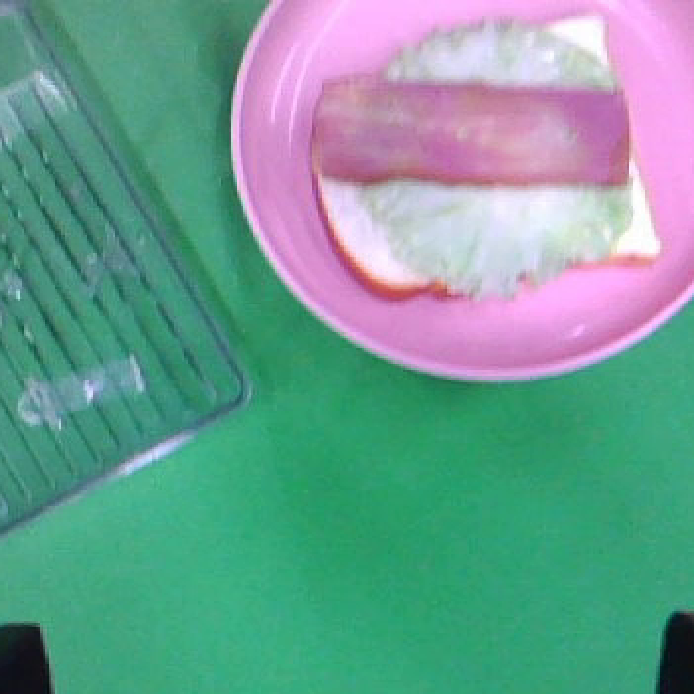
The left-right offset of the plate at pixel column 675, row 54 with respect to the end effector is 13.9 cm right.
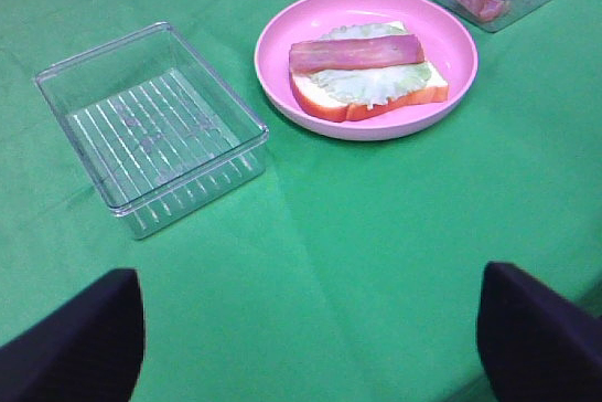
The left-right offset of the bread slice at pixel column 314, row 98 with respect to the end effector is 1.1 cm right.
